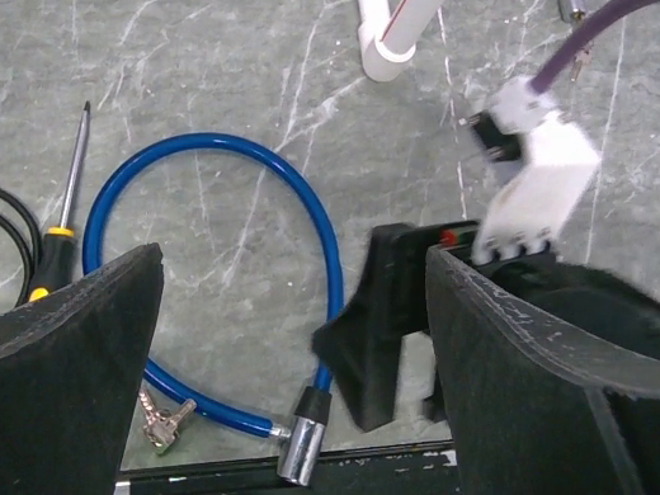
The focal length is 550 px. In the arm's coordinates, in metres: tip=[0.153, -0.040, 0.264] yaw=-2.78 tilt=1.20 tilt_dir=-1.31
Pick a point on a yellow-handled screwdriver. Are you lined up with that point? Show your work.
Yellow-handled screwdriver: at (53, 269)
Where the gripper would land if lowered straight down: (214, 320)
Error right in the image ~ -0.107 m
Error up in the image ~ 0.028 m
Image right, in the arm's axes = (cos(yaw), sin(yaw)) = (cos(-2.78), sin(-2.78)) = (-0.935, -0.354)
Image up, in the arm's axes = (-sin(yaw), cos(yaw)) = (0.354, -0.935)
Move = error right * image right + error up * image up = -0.107 * (-0.935, -0.354) + 0.028 * (0.354, -0.935) = (0.110, 0.012) m
Goal = tip + move = (0.153, -0.040) + (0.110, 0.012) = (0.263, -0.028) m
Length of the move = sqrt(0.110**2 + 0.012**2) = 0.111 m
Lined up (within 0.02 m)? 0.111 >= 0.02, so no
